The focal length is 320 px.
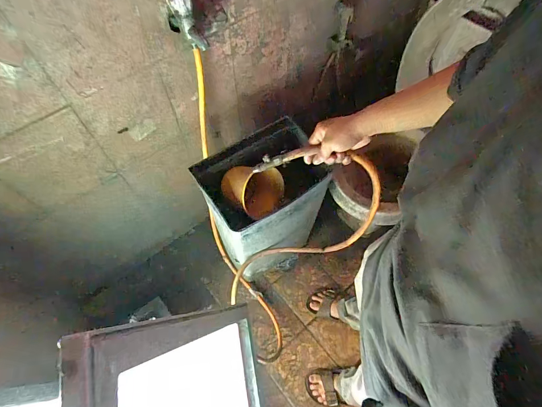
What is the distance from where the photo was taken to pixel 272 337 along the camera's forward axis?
3.687 ft

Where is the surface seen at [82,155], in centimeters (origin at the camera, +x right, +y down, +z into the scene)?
(-44.5, -11.3, 74.8)

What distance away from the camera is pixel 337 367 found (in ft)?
3.578

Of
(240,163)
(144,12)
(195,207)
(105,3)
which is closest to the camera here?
(105,3)

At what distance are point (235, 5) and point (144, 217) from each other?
2.250 ft

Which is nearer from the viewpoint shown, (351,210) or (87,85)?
(87,85)

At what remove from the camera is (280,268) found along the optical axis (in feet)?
4.070

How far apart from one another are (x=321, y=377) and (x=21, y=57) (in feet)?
3.722

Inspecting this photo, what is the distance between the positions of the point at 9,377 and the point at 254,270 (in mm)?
744

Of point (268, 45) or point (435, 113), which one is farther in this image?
point (268, 45)

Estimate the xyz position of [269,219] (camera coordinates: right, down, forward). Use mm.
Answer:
(-4, 38, 787)

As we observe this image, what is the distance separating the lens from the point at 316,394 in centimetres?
104.0

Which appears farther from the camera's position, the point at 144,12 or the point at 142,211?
the point at 142,211

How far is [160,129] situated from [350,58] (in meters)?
0.691

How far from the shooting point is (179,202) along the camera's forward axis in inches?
44.56

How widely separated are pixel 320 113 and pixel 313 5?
37.0 cm

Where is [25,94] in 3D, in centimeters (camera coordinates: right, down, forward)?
(-44.4, -19.7, 57.2)

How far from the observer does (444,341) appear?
0.250 metres

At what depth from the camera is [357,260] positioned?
125.9cm

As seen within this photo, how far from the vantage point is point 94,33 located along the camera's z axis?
0.585m

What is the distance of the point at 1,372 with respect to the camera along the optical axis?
0.854 m

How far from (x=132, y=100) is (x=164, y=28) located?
17.3 cm

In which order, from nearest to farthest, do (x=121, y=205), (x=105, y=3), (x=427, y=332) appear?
(x=427, y=332), (x=105, y=3), (x=121, y=205)
